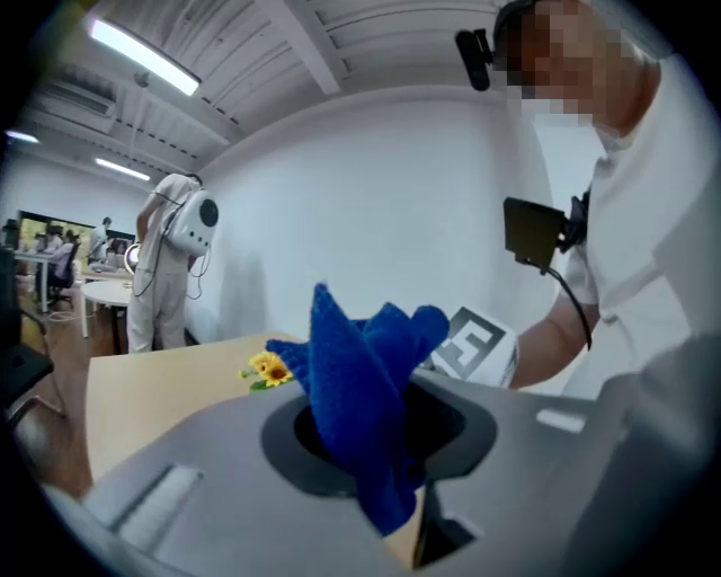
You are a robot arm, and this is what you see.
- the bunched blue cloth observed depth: 61 mm.
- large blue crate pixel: No large blue crate visible.
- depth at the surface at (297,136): 1083 mm.
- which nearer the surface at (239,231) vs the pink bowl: Not in the image.
